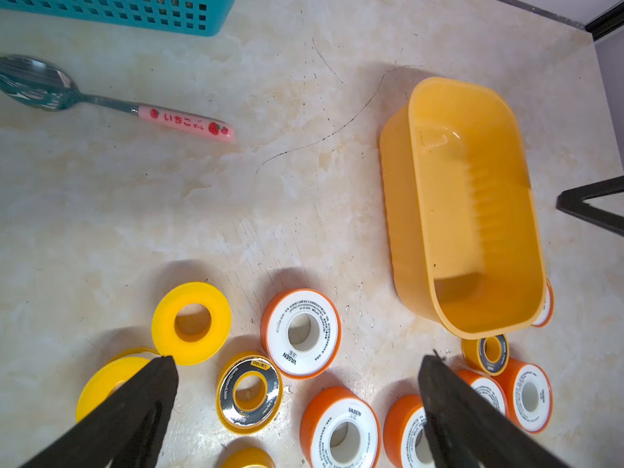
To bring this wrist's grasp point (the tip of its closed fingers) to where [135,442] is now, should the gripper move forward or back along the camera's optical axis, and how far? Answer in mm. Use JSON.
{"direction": "back", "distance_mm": 19}

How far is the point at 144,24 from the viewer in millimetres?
215

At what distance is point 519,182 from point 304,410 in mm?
321

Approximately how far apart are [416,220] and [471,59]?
12.08 inches

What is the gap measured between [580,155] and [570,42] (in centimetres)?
21.3

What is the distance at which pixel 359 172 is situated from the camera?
0.299 meters

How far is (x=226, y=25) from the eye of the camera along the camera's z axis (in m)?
0.253

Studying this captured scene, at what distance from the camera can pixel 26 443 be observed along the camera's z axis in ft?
0.549

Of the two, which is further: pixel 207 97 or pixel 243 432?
pixel 207 97

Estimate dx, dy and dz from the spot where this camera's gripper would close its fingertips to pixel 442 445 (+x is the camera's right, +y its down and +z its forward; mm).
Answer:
(48, 14, -9)

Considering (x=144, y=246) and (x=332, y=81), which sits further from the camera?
(x=332, y=81)

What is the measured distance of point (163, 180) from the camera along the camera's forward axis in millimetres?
217

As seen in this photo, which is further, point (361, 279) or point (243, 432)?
point (361, 279)

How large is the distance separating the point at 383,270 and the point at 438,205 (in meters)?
0.111

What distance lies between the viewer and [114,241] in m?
0.198

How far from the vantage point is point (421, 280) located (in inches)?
9.67

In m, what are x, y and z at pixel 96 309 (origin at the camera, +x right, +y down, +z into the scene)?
(-0.166, 0.054, 0.190)

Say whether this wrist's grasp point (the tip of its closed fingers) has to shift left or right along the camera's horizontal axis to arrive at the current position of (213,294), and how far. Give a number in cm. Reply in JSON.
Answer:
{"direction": "left", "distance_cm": 7.0}

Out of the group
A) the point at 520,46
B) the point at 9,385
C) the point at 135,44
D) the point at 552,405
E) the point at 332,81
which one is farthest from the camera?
the point at 520,46

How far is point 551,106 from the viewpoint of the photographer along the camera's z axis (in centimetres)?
46.1

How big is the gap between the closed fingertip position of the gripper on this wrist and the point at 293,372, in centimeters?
14.3

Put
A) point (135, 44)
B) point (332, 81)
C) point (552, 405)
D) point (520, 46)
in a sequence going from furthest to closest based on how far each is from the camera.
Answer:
1. point (520, 46)
2. point (552, 405)
3. point (332, 81)
4. point (135, 44)

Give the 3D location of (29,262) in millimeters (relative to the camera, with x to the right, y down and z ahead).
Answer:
(-208, 20, 176)

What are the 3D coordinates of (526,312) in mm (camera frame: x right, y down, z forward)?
(217, 75, 288)

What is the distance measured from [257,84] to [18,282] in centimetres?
25.1

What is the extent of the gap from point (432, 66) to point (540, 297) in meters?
0.291

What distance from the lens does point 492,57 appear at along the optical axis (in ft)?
1.371
